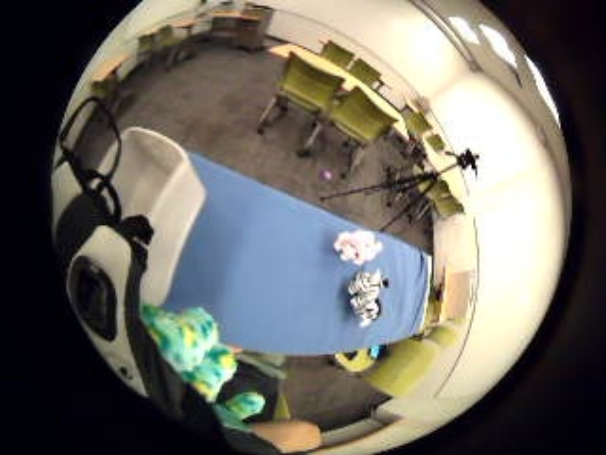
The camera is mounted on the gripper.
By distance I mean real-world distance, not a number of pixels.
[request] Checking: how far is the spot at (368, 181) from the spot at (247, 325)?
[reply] approx 2.00 metres
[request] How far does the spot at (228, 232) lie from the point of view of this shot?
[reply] I'd estimate 0.34 metres.
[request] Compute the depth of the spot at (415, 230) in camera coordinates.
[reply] About 2.00 metres from the camera.
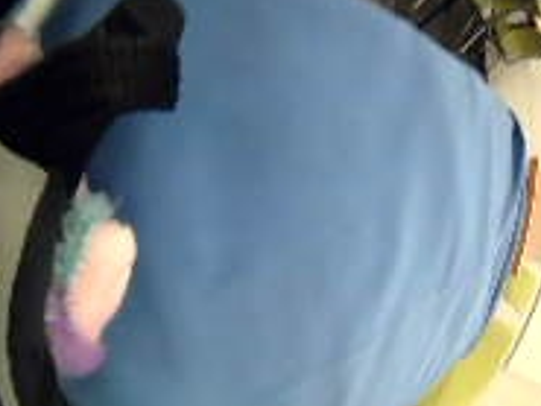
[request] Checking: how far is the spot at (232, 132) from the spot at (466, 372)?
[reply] approx 1.07 metres
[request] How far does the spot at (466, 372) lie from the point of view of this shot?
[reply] I'd estimate 0.46 metres.
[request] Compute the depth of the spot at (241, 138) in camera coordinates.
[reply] About 0.07 metres from the camera.
